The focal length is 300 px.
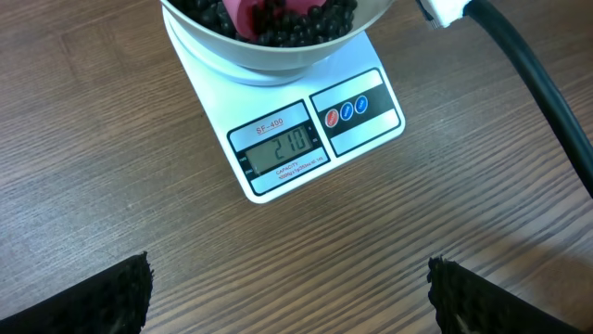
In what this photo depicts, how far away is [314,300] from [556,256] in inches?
9.71

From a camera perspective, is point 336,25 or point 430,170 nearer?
point 336,25

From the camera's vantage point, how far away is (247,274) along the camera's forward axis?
0.243m

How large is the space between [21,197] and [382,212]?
0.285 metres

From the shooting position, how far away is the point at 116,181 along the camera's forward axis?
23.4cm

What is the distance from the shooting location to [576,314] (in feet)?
0.953

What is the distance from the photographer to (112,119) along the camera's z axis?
23.8 cm

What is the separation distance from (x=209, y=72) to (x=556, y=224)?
14.11 inches

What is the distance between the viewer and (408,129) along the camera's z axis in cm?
28.2

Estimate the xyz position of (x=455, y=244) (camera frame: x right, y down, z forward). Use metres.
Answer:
(0.146, 0.071, 0.277)

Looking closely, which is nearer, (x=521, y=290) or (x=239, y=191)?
(x=239, y=191)

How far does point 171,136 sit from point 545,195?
0.361m

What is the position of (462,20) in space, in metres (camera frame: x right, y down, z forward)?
(0.170, -0.151, 0.306)

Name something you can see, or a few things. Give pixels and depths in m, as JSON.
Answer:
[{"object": "scale", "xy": [306, 139], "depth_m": 0.244}]

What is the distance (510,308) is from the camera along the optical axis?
65 mm

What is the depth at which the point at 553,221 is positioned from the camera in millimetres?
298

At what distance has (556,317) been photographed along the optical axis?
28.7 centimetres
